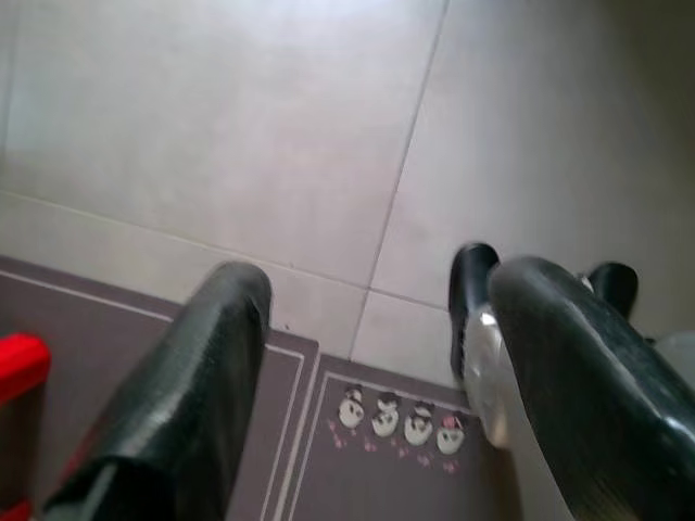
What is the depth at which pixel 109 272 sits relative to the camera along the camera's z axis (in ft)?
2.120

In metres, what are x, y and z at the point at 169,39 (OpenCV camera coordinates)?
(-0.246, -0.296, 0.590)

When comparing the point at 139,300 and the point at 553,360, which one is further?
the point at 139,300

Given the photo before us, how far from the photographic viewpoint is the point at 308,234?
0.614 metres

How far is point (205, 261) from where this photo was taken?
642mm

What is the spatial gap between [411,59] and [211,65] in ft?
0.879

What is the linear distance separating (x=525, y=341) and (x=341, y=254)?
531 millimetres

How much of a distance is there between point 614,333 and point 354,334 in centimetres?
56.8

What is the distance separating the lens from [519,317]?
0.088 metres

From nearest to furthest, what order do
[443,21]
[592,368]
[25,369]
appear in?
[592,368]
[443,21]
[25,369]

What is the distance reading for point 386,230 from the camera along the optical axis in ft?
1.986

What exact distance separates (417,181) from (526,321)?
0.529 metres

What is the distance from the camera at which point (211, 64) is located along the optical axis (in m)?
0.593

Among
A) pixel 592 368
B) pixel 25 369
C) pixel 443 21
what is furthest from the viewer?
pixel 25 369

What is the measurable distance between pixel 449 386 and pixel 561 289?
0.570 m

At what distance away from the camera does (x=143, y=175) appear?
62.2 cm

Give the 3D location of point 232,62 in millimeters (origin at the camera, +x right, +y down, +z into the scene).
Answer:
(-160, -264, 590)

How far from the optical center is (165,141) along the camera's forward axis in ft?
2.017

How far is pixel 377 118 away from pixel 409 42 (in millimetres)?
103

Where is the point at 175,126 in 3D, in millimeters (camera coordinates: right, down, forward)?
(-246, -185, 612)

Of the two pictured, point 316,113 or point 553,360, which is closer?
point 553,360

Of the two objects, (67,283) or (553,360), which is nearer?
(553,360)

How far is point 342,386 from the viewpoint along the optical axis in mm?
624
